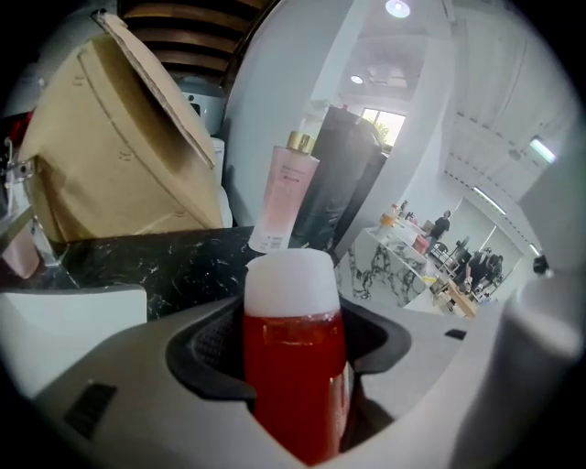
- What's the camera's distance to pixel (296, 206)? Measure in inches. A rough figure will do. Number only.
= 9
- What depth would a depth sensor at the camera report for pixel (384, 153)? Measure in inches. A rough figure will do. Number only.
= 37
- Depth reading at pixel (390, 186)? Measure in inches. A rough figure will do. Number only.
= 36
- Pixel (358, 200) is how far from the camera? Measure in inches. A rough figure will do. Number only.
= 46
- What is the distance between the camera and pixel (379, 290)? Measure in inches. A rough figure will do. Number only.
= 26
